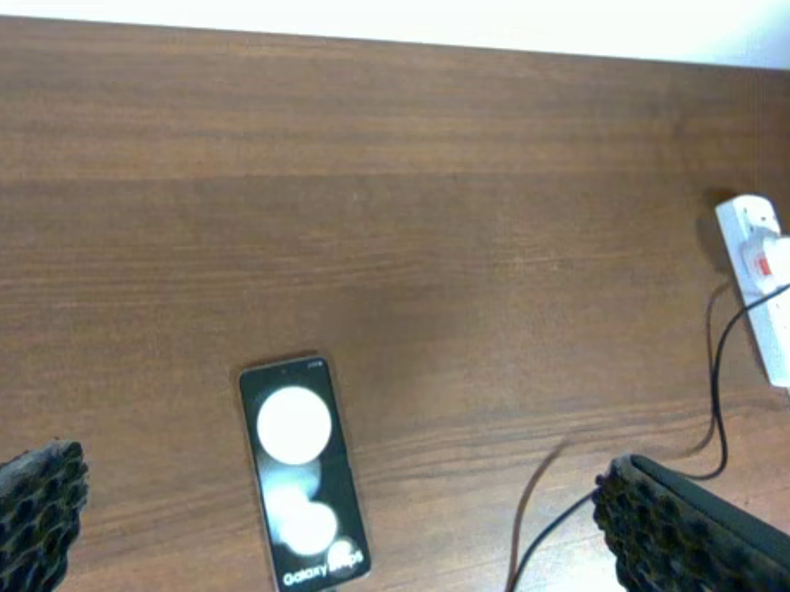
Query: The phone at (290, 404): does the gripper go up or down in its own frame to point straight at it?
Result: down
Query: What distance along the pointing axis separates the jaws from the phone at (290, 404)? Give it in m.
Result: 0.272
